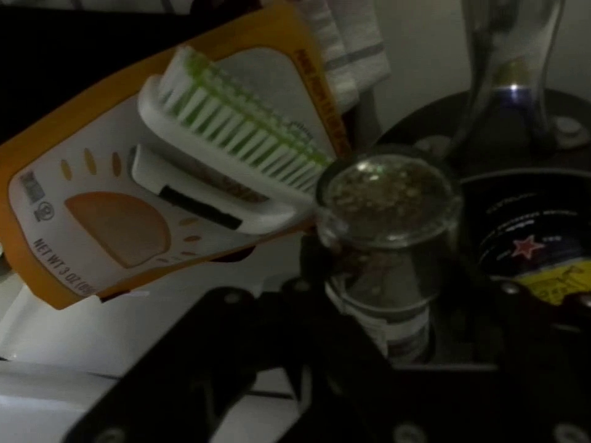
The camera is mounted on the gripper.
The white-green brush at pixel x=231, y=154: more than 30 centimetres from the lens or not?
No
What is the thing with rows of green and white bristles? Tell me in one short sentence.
It is a scrubbing brush with a white handle.
Point x=489, y=48 — depth (cm)? Tell me briefly.
In camera coordinates, point x=489, y=48 has a depth of 14.9 centimetres.
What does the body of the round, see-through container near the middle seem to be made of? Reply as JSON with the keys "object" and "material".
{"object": "round see-through container", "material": "clear glass or plastic"}
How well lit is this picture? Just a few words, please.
Quite dark and dim.
